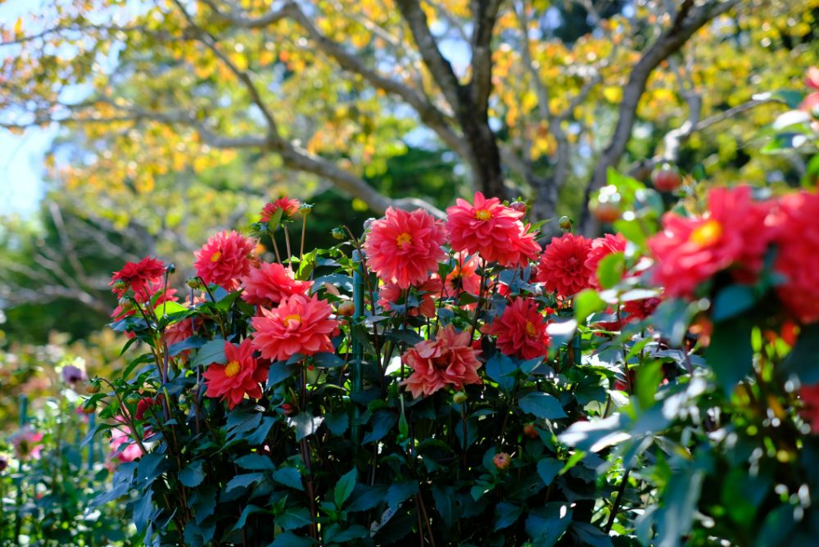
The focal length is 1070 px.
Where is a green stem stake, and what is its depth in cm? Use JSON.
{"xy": [355, 341], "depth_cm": 159.2}
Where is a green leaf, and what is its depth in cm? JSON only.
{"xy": [730, 351], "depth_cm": 100.1}
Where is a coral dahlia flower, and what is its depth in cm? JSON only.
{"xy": [712, 241], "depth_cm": 99.3}
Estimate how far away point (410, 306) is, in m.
1.59
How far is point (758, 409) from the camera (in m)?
1.09
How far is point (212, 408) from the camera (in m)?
1.68
